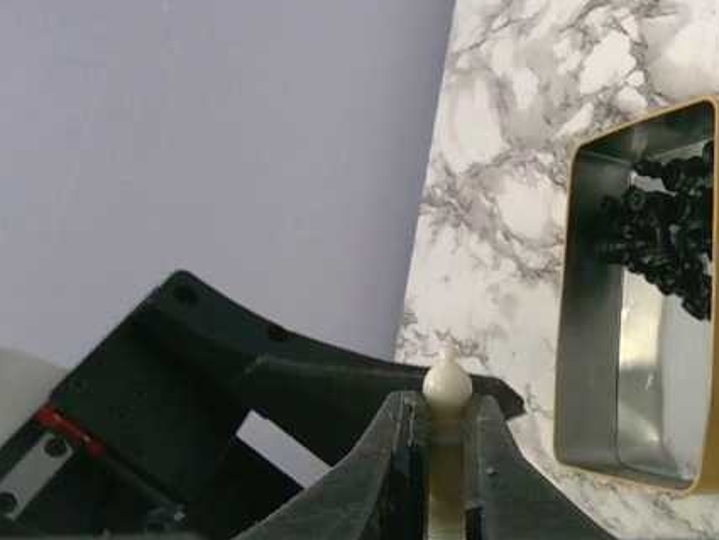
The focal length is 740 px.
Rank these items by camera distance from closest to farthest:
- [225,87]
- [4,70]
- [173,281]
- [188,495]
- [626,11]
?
[188,495], [173,281], [626,11], [4,70], [225,87]

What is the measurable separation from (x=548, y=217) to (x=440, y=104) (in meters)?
0.25

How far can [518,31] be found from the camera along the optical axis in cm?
61.0

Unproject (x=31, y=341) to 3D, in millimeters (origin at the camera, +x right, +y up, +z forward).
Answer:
(-291, -66, 710)

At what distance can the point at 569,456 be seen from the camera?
1.334 ft

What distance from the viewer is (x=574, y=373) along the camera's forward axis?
1.375 ft

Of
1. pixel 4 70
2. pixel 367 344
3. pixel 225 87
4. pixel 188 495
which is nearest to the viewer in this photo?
pixel 188 495

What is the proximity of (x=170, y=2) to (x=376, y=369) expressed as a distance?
587 millimetres

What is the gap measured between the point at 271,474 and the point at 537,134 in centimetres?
39.4

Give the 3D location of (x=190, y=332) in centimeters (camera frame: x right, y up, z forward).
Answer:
(-5.1, -1.9, 23.4)

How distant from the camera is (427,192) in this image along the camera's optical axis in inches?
29.08

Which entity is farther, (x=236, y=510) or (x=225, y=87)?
(x=225, y=87)

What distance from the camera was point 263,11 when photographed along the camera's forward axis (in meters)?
0.73

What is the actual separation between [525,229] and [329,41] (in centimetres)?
31.9

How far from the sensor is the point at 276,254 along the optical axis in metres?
0.77

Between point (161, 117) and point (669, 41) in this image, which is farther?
point (161, 117)

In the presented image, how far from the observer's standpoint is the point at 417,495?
4.16 inches

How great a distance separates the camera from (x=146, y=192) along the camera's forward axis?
724 millimetres

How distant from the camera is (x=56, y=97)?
69.3cm

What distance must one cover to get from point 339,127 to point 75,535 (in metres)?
0.60

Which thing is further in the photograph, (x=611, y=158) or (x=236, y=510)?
(x=611, y=158)

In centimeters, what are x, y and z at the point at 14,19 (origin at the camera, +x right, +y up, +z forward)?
(-28.4, 20.8, 67.7)

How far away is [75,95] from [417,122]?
323 mm
